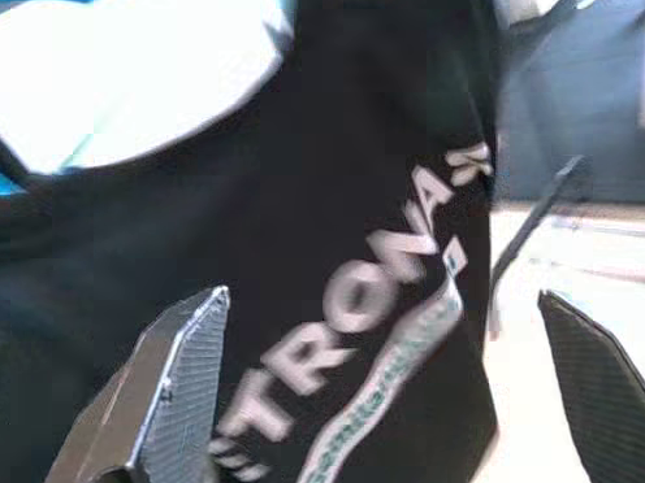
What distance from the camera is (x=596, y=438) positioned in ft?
0.294

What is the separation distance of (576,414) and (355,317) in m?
0.268

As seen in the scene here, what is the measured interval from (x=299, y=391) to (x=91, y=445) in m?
0.287

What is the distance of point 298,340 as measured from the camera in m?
0.338

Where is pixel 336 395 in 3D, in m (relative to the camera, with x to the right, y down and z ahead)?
(0.010, 0.106, 0.369)

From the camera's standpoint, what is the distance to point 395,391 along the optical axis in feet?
1.336

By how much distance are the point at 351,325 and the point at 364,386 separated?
54mm

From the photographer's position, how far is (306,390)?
350 mm

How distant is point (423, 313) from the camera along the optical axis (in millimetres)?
403

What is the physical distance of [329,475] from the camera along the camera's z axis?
375mm

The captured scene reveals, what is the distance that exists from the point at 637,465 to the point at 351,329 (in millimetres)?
291

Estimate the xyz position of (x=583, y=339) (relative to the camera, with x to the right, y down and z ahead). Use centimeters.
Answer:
(4.6, 1.8, 9.3)

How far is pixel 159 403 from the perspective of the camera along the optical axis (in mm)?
76

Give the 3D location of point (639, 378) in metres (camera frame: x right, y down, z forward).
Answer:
(0.047, 0.020, 0.076)

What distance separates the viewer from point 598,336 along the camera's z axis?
0.086 metres

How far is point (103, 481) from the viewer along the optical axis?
6.5cm
